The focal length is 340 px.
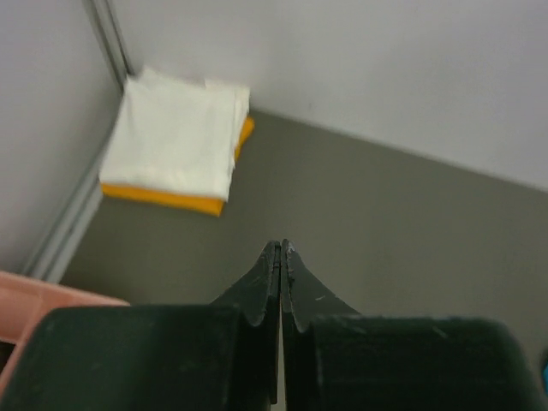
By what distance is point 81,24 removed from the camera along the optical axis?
1.548 ft

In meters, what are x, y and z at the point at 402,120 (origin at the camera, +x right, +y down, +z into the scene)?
(0.215, -0.149, 0.578)

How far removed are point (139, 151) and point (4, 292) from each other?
24.4cm

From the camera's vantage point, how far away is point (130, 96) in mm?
516

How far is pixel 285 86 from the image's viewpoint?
570 millimetres

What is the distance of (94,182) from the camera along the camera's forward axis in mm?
523

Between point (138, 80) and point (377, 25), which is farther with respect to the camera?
point (138, 80)

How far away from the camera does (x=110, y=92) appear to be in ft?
1.920

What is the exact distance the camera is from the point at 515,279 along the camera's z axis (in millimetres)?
553

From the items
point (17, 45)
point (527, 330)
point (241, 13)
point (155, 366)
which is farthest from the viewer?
point (527, 330)

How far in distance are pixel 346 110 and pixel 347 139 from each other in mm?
61

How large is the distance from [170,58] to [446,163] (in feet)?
1.771

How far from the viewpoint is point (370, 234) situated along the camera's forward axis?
0.551 m

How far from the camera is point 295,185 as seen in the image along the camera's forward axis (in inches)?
22.40

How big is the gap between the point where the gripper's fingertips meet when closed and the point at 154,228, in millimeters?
399

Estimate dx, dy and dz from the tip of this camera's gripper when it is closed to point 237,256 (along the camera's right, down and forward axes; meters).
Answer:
(-0.062, 0.056, 0.353)

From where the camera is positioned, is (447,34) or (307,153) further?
(307,153)

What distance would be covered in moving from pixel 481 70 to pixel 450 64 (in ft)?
0.142

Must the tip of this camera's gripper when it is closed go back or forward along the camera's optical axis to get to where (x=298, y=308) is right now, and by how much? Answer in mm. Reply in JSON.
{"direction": "back", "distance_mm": 74}

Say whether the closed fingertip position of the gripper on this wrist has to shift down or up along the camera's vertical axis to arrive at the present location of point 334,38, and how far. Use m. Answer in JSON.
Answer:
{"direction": "up", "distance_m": 0.256}

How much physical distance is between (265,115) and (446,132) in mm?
323

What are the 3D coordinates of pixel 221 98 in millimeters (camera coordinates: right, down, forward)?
(-96, -179, 559)

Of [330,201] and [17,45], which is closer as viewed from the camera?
[17,45]

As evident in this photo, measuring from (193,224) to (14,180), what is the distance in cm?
23.9

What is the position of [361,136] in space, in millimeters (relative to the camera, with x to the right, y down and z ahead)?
(158, -132, 633)

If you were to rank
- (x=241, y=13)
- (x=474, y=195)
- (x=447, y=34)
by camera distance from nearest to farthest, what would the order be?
(x=447, y=34), (x=241, y=13), (x=474, y=195)

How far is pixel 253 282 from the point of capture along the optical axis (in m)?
0.095
